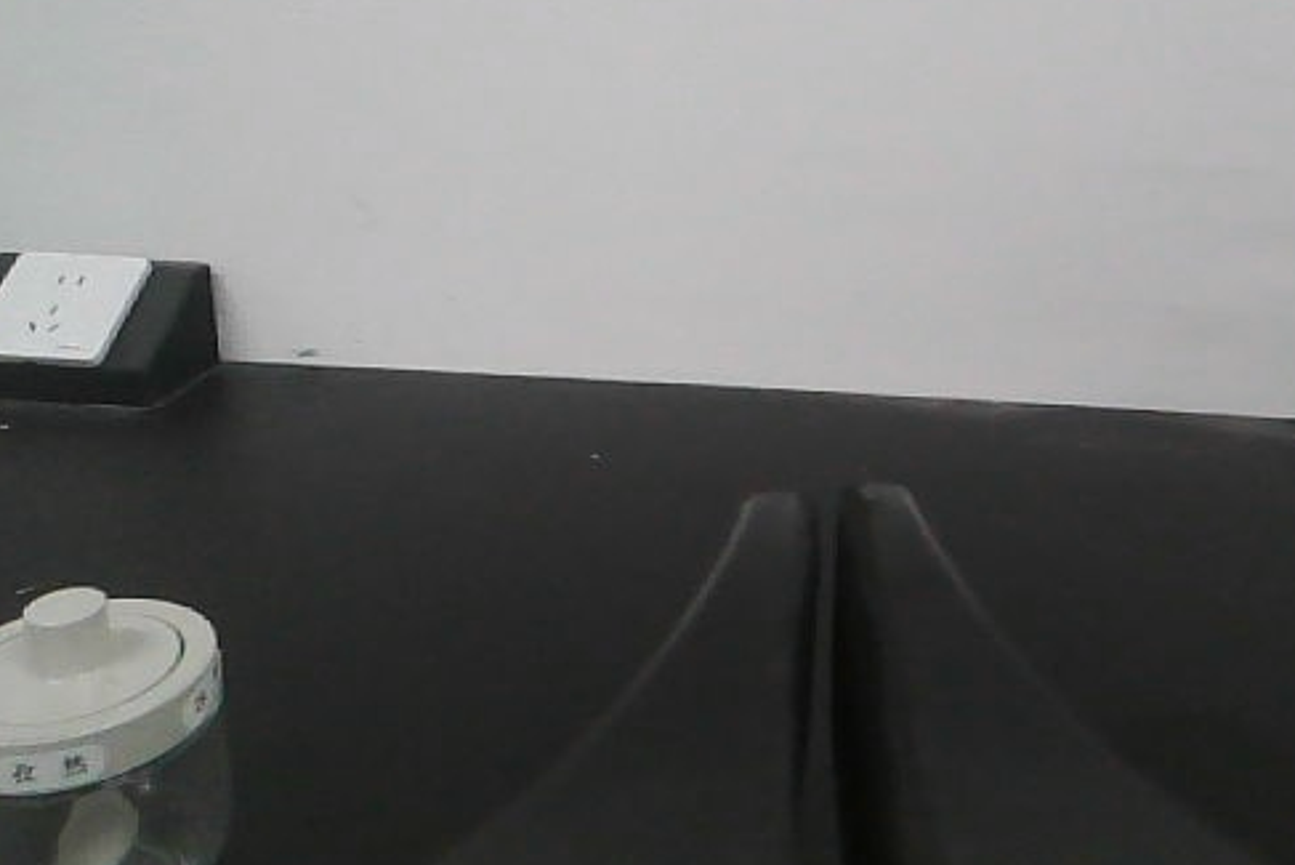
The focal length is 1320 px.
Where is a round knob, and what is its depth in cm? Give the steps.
Position in the image: (70, 634)
Edge pixels: (69, 589), (69, 677)
Size in pixels = 677 - 589 = 88 px
Physical size ≈ 2.6 cm
Depth = focal length · physical size / size in pixels = 1320 · 2.6 / 88 = 39.0 cm
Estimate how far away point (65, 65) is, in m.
0.85
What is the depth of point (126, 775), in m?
0.39
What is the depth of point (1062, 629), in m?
0.61
